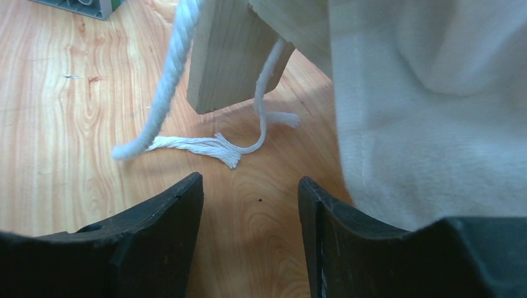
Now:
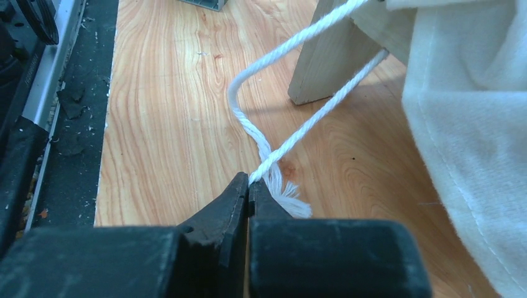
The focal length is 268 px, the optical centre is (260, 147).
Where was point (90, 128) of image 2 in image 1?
out of view
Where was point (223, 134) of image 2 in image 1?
[85, 189]
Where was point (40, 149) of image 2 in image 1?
moved
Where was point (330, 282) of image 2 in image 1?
on the gripper
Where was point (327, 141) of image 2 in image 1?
[229, 181]
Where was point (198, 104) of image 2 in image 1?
[54, 149]
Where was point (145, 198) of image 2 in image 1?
out of view
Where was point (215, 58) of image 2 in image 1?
[90, 81]
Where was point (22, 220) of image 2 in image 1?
out of view
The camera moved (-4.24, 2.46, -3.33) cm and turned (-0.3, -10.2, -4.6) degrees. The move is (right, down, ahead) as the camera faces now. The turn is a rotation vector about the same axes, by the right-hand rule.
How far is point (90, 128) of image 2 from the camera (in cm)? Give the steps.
In image 1: out of view, so can't triangulate
Estimated depth ~ 19.6 cm
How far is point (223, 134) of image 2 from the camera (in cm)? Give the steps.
In image 1: (85, 189)
Lens distortion: small
With the camera's turn undone = (85, 189) rotated by (0.3, 10.2, 4.6) degrees = (144, 173)
Disparity in x = 144 - 223 = -79 px
Pixels from centre = 144 - 260 = -116 px
Depth = (focal length * move right - pixels from centre * move ahead) / disparity = (268 * (-4.24) - (-116) * (-3.33)) / (-79) = (-1136.32 - 386.28) / (-79) = -1522.6 / (-79) = 19.3 cm
